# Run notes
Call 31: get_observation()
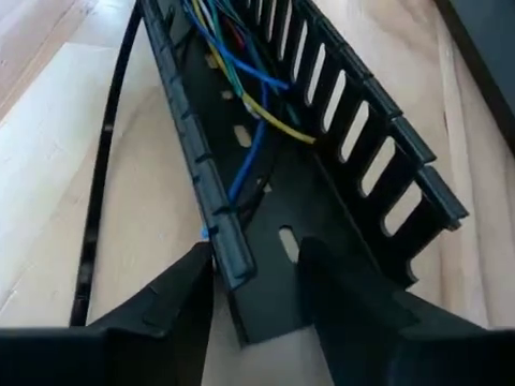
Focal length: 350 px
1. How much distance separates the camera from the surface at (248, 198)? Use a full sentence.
Along the camera's viewing axis, the surface at (248, 198) is 4.7 inches out.
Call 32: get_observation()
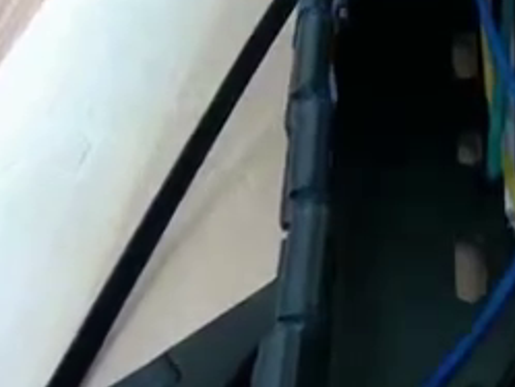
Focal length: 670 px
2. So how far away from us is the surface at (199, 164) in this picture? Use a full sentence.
In camera coordinates, the surface at (199, 164) has a depth of 6.1 inches.
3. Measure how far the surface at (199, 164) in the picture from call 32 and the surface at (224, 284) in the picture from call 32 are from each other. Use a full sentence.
The real-world distance between the surface at (199, 164) in the picture from call 32 and the surface at (224, 284) in the picture from call 32 is approximately 1.2 inches.
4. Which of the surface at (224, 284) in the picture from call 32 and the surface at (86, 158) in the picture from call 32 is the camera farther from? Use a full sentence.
Of the surface at (224, 284) in the picture from call 32 and the surface at (86, 158) in the picture from call 32, the more distant from the viewpoint is the surface at (86, 158) in the picture from call 32.
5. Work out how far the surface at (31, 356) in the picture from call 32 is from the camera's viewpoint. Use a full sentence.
The camera is separated from the surface at (31, 356) in the picture from call 32 by 5.5 inches.
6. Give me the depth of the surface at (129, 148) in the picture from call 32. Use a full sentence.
Seen from the camera, the surface at (129, 148) in the picture from call 32 lies at a depth of 6.3 inches.
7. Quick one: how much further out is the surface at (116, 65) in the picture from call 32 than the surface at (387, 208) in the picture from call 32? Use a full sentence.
Compared with the surface at (387, 208) in the picture from call 32, the surface at (116, 65) in the picture from call 32 is farther from the lens by 2.0 inches.
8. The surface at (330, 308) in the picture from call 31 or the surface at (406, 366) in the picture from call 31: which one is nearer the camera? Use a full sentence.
When the surface at (330, 308) in the picture from call 31 and the surface at (406, 366) in the picture from call 31 are compared by distance to the camera, the closer is the surface at (406, 366) in the picture from call 31.
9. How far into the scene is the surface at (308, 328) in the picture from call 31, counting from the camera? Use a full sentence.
The camera depth at the surface at (308, 328) in the picture from call 31 is 4.1 inches.
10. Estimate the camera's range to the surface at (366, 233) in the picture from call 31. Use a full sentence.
Along the camera's viewing axis, the surface at (366, 233) in the picture from call 31 is 4.6 inches out.
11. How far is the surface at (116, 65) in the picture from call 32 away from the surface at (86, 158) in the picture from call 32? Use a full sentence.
The distance from the surface at (116, 65) in the picture from call 32 to the surface at (86, 158) in the picture from call 32 is 1.1 inches.
